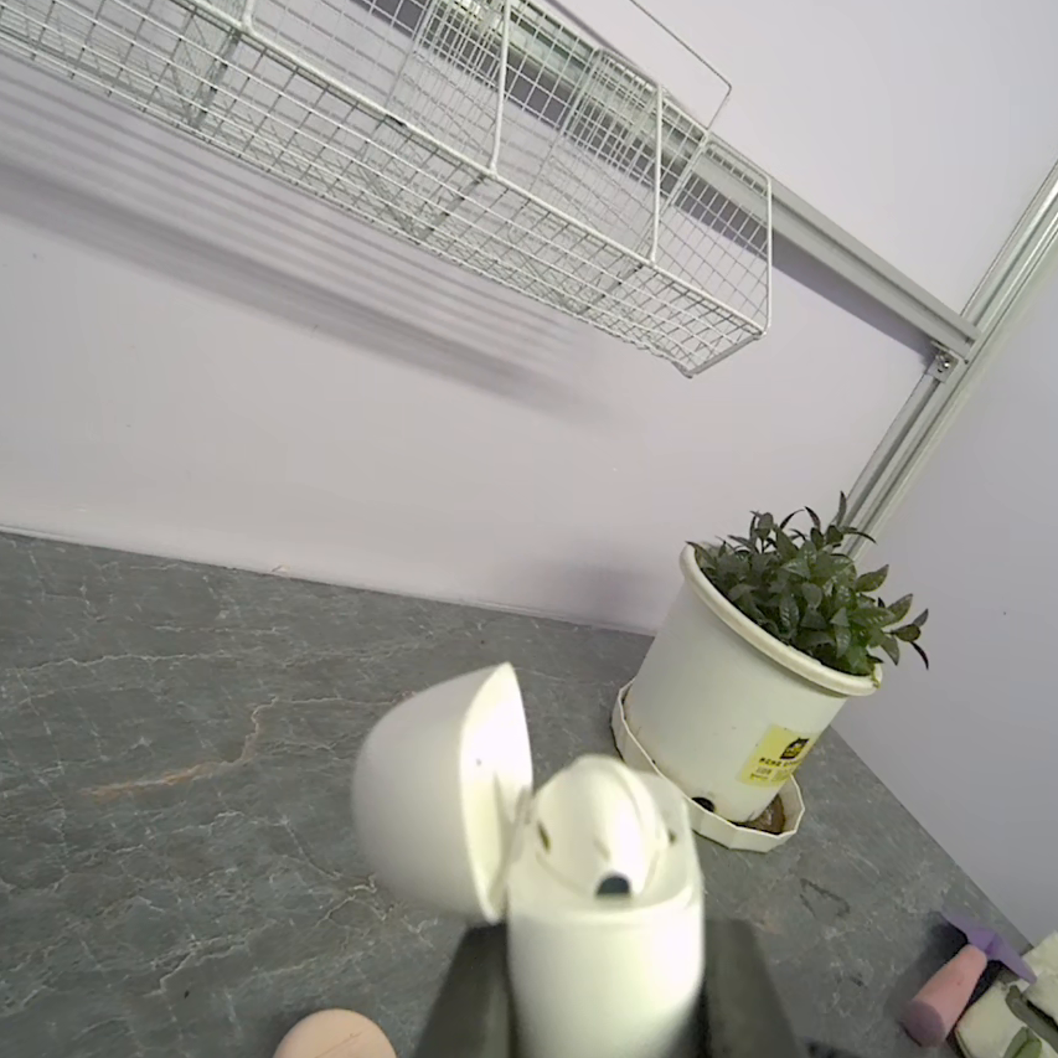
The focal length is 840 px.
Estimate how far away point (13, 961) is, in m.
0.30
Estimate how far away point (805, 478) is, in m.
0.89
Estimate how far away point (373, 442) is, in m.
0.63
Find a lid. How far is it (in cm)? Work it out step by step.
Pixel: (444, 757)
Edges: (358, 762), (525, 800)
Apparent size = sqrt((525 - 358)^2 + (800 - 762)^2) = 171 px
True size: about 1.9 cm
Depth = focal length * true size / apparent size = 840 * 1.9 / 171 = 9.3 cm
